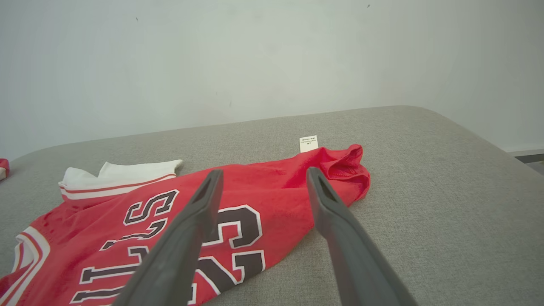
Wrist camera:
Q: whether the spot at pixel (188, 259) is farther from the viewer than the spot at pixel (387, 202)
True or false?
A: false
Q: whether the spot at pixel (416, 236) is farther from the viewer than the spot at pixel (354, 164)
True or false?
A: false
Q: whether the spot at pixel (140, 108) is farther from the viewer than the spot at pixel (411, 253)
True or false?
A: true
Q: Quick one: depth of the spot at pixel (212, 150)?
A: The spot at pixel (212, 150) sits about 0.361 m away.
Q: If I drew a straight line from the spot at pixel (140, 108) to the spot at pixel (188, 259), how long would it be?
A: They're about 0.731 m apart.
Q: I need the actual distance from the spot at pixel (212, 150) to the spot at pixel (354, 164), not the on-screen one.
A: roughly 0.233 m
